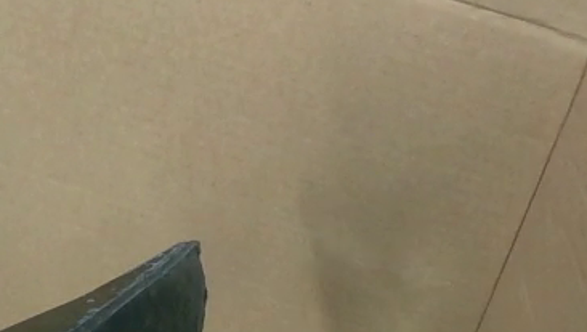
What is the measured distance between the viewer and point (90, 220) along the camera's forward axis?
22.9 cm

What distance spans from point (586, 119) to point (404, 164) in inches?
1.96

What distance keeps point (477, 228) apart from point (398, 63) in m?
0.050

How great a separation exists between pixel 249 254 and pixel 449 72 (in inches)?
3.49

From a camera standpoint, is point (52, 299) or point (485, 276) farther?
point (52, 299)

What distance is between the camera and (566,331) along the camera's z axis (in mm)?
137

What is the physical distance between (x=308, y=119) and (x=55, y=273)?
11.8 centimetres

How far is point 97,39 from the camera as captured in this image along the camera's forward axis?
19.0 cm

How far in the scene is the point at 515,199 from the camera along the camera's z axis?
0.559 feet

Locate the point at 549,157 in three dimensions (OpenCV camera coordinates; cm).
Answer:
(6.2, -0.2, 16.0)

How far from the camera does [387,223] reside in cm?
18.9

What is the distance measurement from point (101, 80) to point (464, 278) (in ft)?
0.370

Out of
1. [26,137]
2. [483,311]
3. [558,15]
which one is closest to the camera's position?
[558,15]

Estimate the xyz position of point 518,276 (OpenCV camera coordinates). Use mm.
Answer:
(58, 28, 170)

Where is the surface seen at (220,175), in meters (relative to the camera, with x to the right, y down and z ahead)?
(-0.019, 0.003, 0.201)

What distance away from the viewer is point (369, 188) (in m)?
0.185

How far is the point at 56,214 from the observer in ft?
0.763

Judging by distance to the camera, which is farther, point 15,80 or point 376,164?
point 15,80

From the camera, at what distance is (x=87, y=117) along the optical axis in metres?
0.206

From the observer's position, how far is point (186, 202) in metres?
0.211

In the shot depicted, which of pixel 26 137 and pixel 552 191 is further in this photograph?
pixel 26 137

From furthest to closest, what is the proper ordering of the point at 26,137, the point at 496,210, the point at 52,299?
the point at 52,299 → the point at 26,137 → the point at 496,210

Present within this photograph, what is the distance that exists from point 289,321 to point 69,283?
7.8 cm
